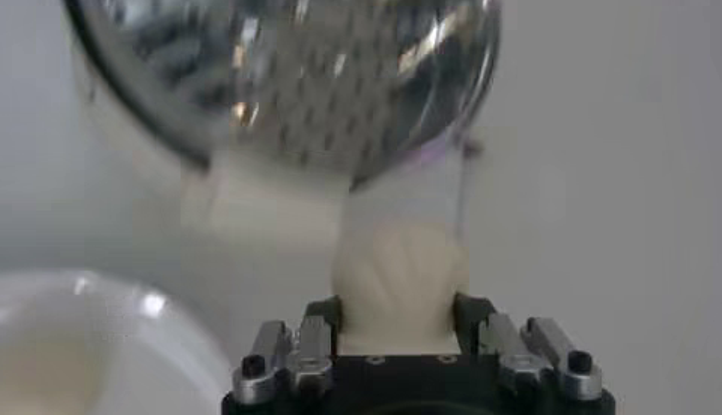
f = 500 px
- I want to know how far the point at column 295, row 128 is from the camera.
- 35.6 centimeters from the camera.
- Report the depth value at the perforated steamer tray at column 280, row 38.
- About 35.8 centimeters from the camera.
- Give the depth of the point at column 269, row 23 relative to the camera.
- Roughly 35.5 centimeters.
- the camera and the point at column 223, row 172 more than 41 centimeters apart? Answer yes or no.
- no
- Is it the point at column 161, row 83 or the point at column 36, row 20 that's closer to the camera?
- The point at column 161, row 83 is closer.
